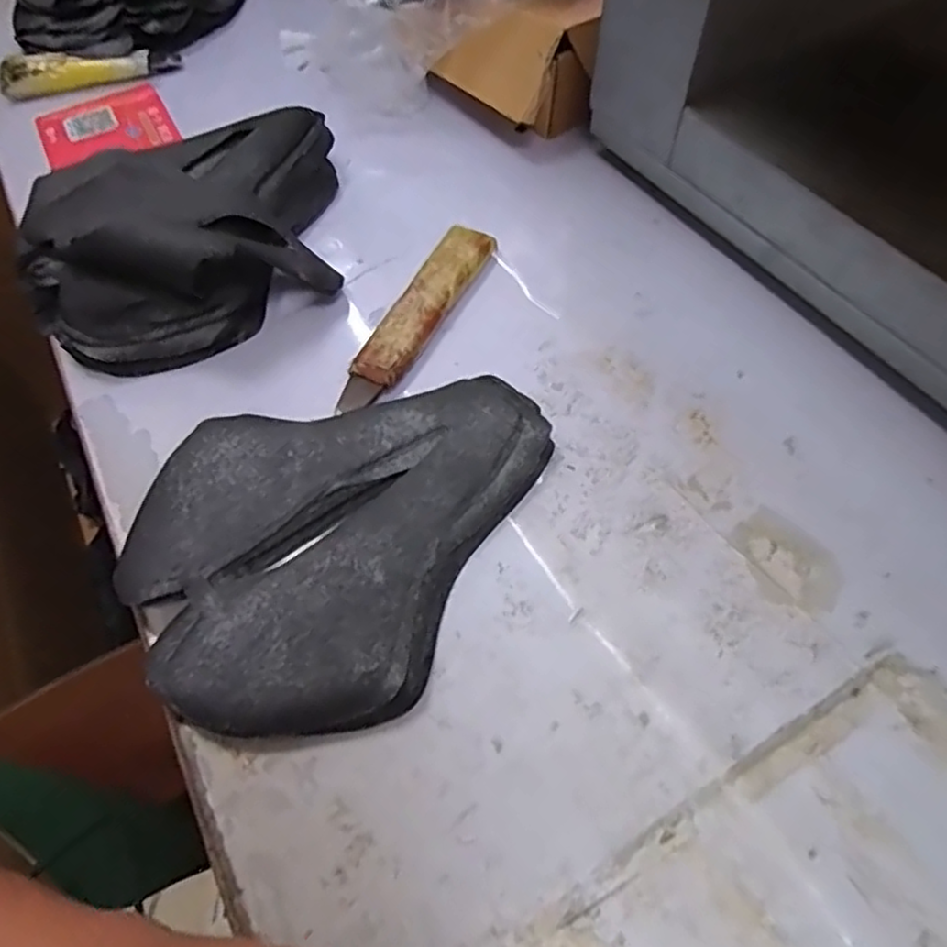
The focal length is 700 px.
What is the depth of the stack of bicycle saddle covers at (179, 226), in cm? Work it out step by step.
Edge pixels: (18, 264), (338, 188)
Actual size ≈ 24.7 cm
Size in pixels = √((338 - 18)² + (264 - 188)²) = 329 px
Depth = focal length × actual size / size in pixels = 700 × 24.7 / 329 = 52.6 cm
